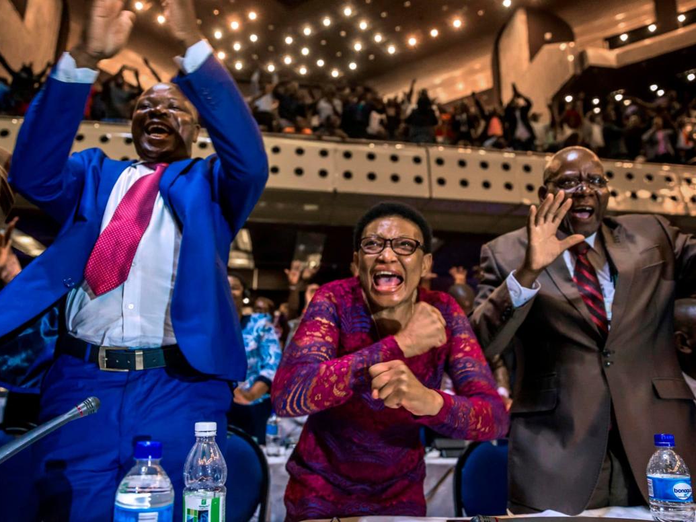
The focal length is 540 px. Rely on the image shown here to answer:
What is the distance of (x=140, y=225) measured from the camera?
1.45 meters

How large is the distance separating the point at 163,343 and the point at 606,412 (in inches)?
52.4

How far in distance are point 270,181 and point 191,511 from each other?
6412 mm

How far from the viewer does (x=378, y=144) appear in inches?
302

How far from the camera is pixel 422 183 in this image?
744 cm

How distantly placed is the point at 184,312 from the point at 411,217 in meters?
0.74

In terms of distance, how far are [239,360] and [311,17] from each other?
502 inches

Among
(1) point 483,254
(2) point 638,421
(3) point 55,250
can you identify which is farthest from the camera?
(1) point 483,254

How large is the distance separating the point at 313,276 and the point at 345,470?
33.5ft

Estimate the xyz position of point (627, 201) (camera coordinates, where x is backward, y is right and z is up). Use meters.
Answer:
(-7.68, 3.91, 0.83)

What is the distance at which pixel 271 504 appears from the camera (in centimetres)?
261

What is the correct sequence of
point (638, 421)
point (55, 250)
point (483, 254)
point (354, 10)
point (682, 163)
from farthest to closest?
point (354, 10) → point (682, 163) → point (483, 254) → point (638, 421) → point (55, 250)

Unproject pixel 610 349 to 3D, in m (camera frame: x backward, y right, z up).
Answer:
(-1.75, 0.84, -0.28)

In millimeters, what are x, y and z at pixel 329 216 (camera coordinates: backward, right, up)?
(-7903, -267, 641)

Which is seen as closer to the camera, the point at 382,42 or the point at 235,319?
the point at 235,319

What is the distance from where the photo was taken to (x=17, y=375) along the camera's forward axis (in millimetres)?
1379

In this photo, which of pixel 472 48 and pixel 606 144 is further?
pixel 472 48

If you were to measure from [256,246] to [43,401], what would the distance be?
9899 millimetres

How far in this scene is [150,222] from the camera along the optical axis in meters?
1.50

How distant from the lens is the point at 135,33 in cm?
1243

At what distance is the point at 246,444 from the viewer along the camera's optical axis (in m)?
2.13

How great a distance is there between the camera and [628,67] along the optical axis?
12.9 m
